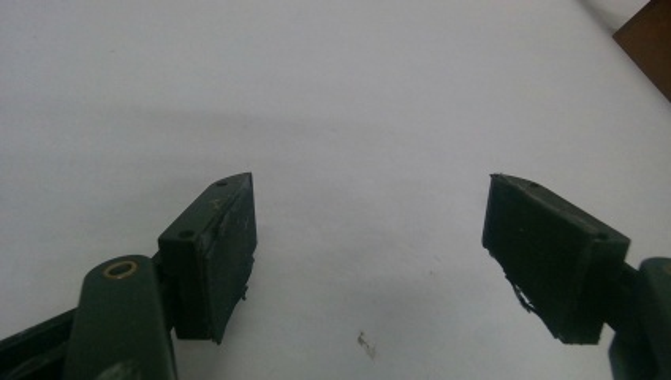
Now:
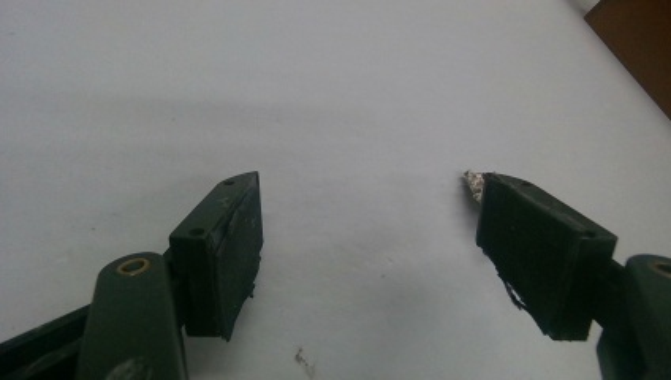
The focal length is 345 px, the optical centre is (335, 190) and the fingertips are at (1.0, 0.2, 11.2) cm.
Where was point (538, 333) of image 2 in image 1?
[549, 336]
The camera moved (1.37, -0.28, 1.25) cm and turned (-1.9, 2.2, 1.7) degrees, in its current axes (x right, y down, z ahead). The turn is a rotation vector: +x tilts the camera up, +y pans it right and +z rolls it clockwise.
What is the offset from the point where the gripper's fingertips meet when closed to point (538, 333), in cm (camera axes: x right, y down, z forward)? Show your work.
Match in image 1: (549, 336)
Lens distortion: small
With the camera's turn undone = (549, 336) rotated by (1.9, -2.2, -1.7) degrees = (532, 314)
Parallax in y = 314 − 333 = -19 px
Pixels from centre = 314 − 190 = 124 px
Depth = (focal length × move down − pixels from centre × move ahead) ÷ parallax = (345 × (-0.28) − 124 × 1.25) ÷ (-19) = (-96.6 − 155) ÷ (-19) = -251.6 ÷ (-19) = 13.2 cm
Right of the camera = (x − centre x) × depth ÷ focal length = (538 − 335) × 13.2 ÷ 345 = 7.8 cm
Down from the camera = (y − centre y) × depth ÷ focal length = (333 − 190) × 13.2 ÷ 345 = 5.5 cm
From the fingertips = (right, down, depth) − fingertips = (7.8, 5.5, 13.2) − (1.0, 0.2, 11.2) = (6.8, 5.3, 2.0) cm
Would closing now pinch that exact spot? no
